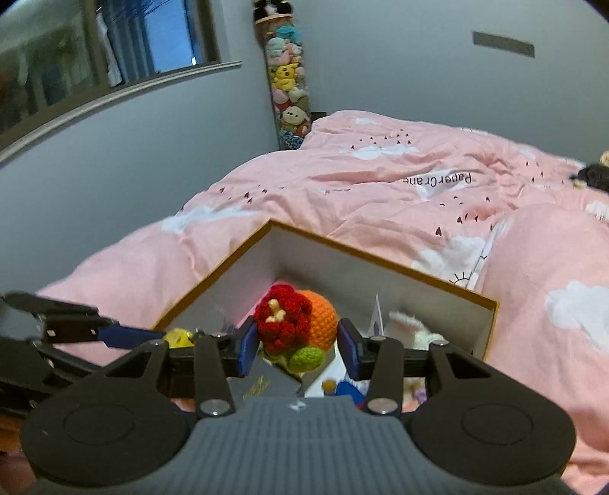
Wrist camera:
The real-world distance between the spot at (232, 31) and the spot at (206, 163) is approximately 93 cm.
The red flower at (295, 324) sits 13 cm from the camera.
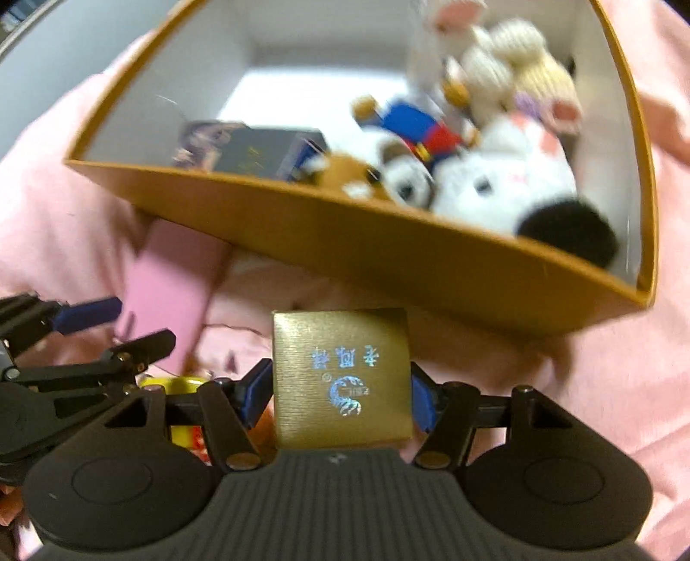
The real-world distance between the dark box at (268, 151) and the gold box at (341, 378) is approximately 15 cm.
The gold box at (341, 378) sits 12 cm from the camera.
